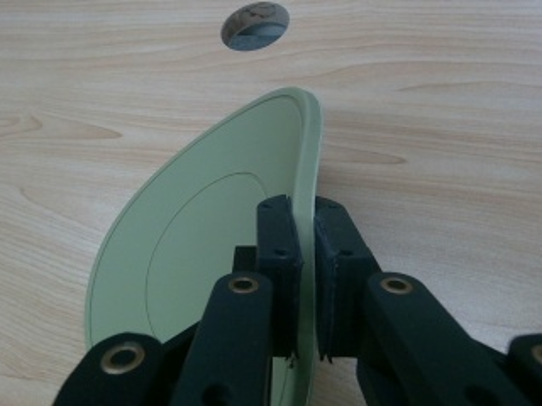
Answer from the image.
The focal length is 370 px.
more remote of the spot at pixel (x=243, y=307) and the spot at pixel (x=361, y=82): The spot at pixel (x=361, y=82).
camera range to the spot at pixel (x=24, y=337): 7.5 inches.
depth of the spot at pixel (x=80, y=276): 7.8 inches.
camera proximity the spot at pixel (x=121, y=171) vs the spot at pixel (x=397, y=164): The spot at pixel (x=397, y=164).
depth at the spot at pixel (x=129, y=29): 11.4 inches.
